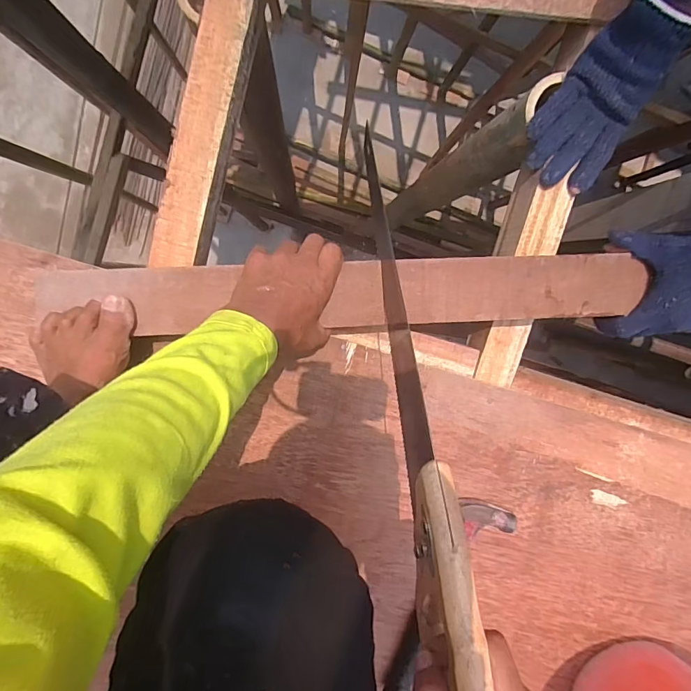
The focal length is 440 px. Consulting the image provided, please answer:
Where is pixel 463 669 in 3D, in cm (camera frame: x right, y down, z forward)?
(6.8, 18.7, 25.1)

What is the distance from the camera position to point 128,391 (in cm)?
26.2

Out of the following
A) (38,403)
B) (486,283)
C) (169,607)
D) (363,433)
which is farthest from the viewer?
(363,433)

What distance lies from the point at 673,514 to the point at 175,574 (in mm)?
610

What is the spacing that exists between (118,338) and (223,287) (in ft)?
0.354

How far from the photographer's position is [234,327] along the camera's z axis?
35.4 cm

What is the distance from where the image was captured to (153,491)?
0.240 metres

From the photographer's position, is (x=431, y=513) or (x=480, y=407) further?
(x=480, y=407)

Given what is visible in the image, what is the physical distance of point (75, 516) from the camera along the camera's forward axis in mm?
197

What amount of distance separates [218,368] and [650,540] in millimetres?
596

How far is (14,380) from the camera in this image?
31.3 cm

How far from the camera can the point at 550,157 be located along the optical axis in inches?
19.03

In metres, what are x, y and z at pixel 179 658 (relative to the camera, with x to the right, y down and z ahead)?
(-0.090, 0.169, 0.236)

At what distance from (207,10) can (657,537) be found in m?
0.817

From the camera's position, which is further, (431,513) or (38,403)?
(38,403)

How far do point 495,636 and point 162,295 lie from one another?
0.391 m

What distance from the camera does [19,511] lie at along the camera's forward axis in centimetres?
17.6

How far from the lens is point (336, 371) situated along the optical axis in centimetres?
50.6

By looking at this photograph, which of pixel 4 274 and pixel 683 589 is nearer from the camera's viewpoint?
pixel 4 274

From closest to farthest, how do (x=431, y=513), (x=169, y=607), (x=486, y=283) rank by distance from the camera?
(x=169, y=607) < (x=431, y=513) < (x=486, y=283)

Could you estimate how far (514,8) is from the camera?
464 millimetres

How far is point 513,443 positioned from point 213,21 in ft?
1.891

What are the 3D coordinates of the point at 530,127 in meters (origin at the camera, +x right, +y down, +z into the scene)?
(0.205, -0.241, 0.483)
